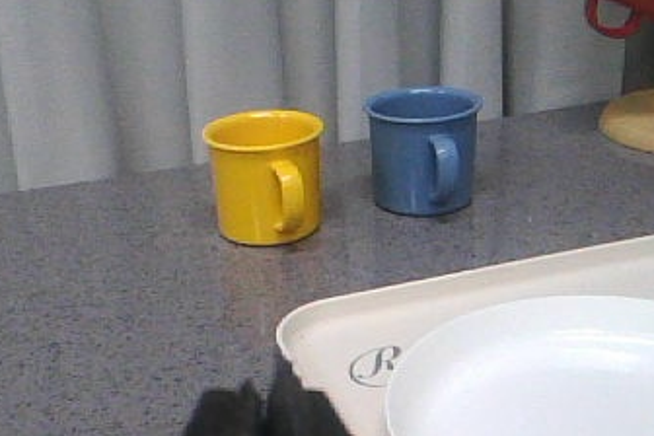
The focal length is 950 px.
Estimate the distance from the camera to the yellow mug located at x=263, y=152. A rough figure will do.
23 in
How wide should I open the fingers to get around the yellow mug located at x=263, y=152? A rough figure will do.
3 in
